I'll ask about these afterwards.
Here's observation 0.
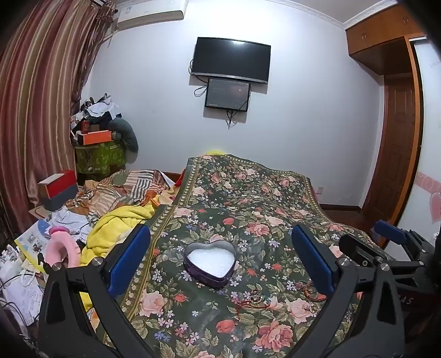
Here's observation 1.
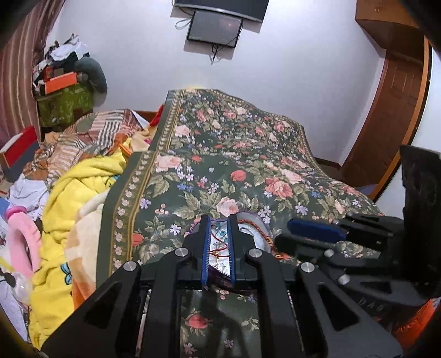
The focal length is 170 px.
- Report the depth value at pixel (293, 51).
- 113.9 cm
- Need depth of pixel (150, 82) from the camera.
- 122.1 cm
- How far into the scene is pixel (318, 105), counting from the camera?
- 151.7 cm
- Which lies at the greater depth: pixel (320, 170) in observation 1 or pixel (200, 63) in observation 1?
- Pixel (200, 63) in observation 1
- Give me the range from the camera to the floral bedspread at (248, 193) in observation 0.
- 77.1 cm
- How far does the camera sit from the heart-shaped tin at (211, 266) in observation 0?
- 27.7 cm
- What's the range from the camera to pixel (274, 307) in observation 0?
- 21.6 cm
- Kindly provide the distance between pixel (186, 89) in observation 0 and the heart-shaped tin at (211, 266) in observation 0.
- 161.8 cm
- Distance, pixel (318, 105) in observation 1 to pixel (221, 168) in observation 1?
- 178.0 cm
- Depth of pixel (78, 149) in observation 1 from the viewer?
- 49.5 cm
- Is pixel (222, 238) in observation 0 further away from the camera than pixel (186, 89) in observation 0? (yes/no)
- No
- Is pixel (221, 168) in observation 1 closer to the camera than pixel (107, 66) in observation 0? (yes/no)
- Yes
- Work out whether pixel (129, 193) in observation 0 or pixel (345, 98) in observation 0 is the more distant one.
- Pixel (345, 98) in observation 0
